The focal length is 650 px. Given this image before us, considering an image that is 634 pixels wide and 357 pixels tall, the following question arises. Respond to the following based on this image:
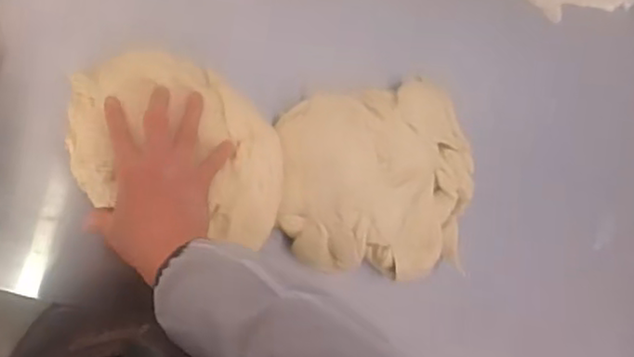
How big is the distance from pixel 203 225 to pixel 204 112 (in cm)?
12.2

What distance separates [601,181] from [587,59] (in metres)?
0.143

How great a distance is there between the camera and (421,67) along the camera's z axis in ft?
2.879

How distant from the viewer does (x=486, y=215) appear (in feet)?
2.911

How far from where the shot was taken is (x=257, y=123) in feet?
2.360

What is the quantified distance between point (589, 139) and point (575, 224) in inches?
3.96

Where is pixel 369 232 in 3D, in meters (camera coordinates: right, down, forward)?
(0.047, 0.053, 0.728)

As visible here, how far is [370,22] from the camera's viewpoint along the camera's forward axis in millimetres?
879

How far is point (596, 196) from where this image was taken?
85.6 centimetres

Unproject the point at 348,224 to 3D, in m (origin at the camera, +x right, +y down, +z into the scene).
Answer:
(0.025, 0.045, 0.723)

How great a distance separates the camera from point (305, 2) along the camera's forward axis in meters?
0.884

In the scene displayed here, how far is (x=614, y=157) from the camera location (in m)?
0.856

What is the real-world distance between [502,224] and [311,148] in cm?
28.6

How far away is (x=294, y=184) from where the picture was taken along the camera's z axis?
0.729 m

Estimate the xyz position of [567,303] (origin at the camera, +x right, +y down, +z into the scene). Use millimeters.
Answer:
(277, 138, 875)

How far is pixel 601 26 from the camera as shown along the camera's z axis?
851mm

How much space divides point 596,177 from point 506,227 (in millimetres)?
115

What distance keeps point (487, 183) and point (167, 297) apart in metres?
0.497
